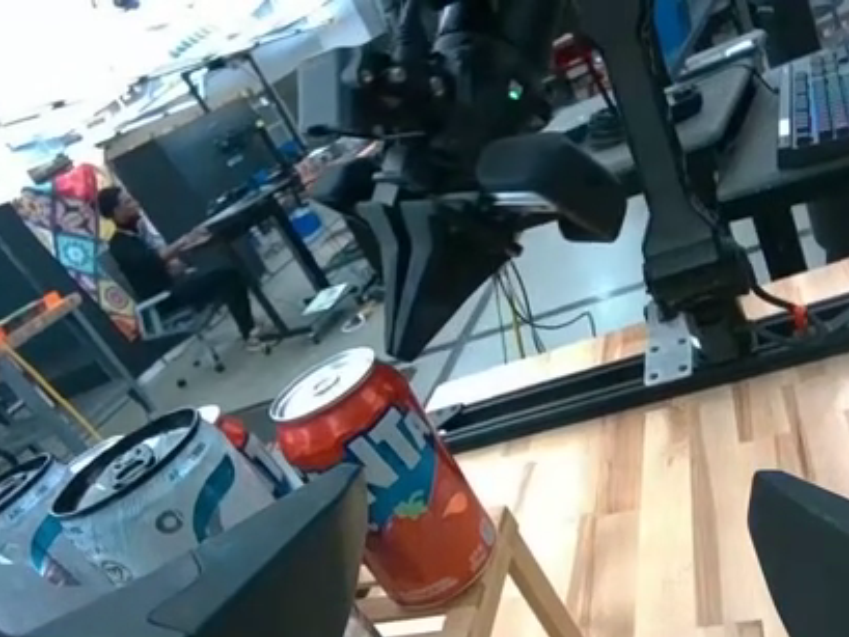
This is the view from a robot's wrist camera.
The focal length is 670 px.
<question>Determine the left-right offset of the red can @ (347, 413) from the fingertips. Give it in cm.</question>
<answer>7.4 cm left</answer>
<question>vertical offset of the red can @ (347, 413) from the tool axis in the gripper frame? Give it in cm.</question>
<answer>5.6 cm down</answer>
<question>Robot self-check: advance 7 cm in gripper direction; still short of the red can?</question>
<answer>yep</answer>
